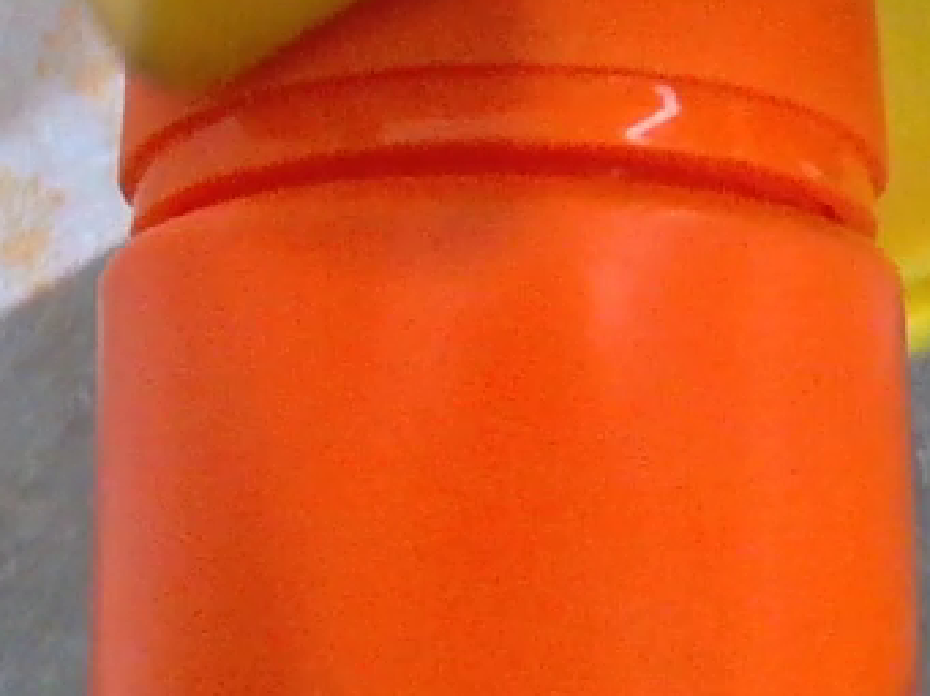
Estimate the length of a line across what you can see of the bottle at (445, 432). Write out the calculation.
True span ≈ 4.7 cm
Edge pixels: (99, 432), (909, 432)
Apparent span = 909 - 99 = 810 px
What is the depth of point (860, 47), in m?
0.06
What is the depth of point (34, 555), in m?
0.39
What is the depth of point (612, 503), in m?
0.05
